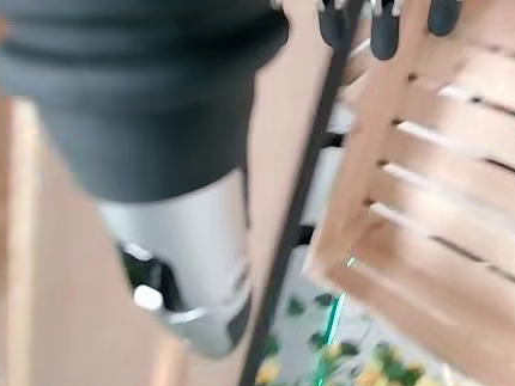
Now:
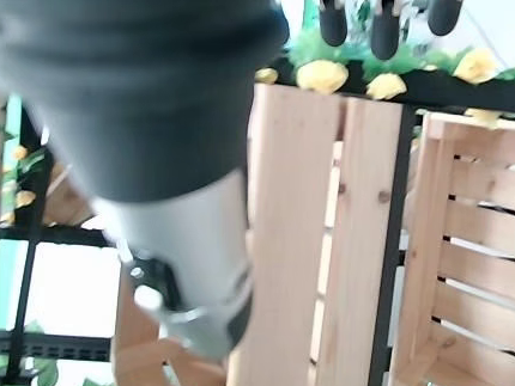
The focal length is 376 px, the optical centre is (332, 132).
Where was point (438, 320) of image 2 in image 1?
[370, 203]
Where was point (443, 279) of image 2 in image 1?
[385, 162]
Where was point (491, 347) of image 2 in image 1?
[419, 231]
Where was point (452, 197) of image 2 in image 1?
[411, 78]
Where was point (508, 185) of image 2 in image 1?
[478, 69]
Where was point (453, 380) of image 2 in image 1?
[374, 259]
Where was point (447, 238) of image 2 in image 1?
[396, 122]
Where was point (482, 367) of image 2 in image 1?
[405, 249]
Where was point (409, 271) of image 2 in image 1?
[348, 151]
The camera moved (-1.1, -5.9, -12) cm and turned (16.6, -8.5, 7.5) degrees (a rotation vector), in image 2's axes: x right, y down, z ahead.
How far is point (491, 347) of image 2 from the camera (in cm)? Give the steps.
In image 1: (419, 231)
Lens distortion: small
With the camera's turn undone = (419, 231) rotated by (-16.6, 8.5, -7.5) degrees = (519, 351)
Shift in x = 519 − 491 = 28 px
Pixels from centre = 519 − 332 = 187 px
Depth = (focal length × move right − pixels from centre × move ahead) ÷ shift = (376 × (-1.1) − 187 × (-12)) ÷ 28 = (-413.6 − (-2244)) ÷ 28 = 1830.4 ÷ 28 = 65.4 cm
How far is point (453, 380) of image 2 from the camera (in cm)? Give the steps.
In image 1: (374, 259)
Lens distortion: small
With the camera's turn undone = (374, 259) rotated by (-16.6, 8.5, -7.5) degrees = (472, 393)
Shift in x = 472 − 453 = 19 px
Pixels from centre = 472 − 332 = 140 px
Depth = (focal length × move right − pixels from centre × move ahead) ÷ shift = (376 × (-1.1) − 140 × (-12)) ÷ 19 = (-413.6 − (-1680)) ÷ 19 = 1266.4 ÷ 19 = 66.7 cm
